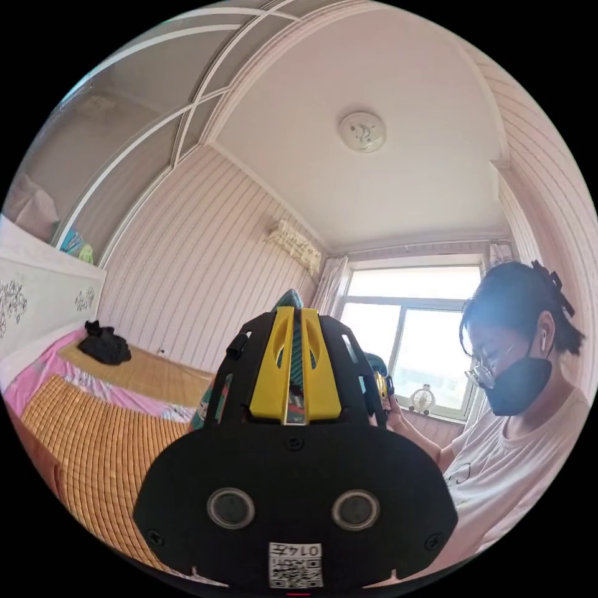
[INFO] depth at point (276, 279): 2.94 metres
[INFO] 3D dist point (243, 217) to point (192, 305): 1.49 metres
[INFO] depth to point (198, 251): 2.04 metres
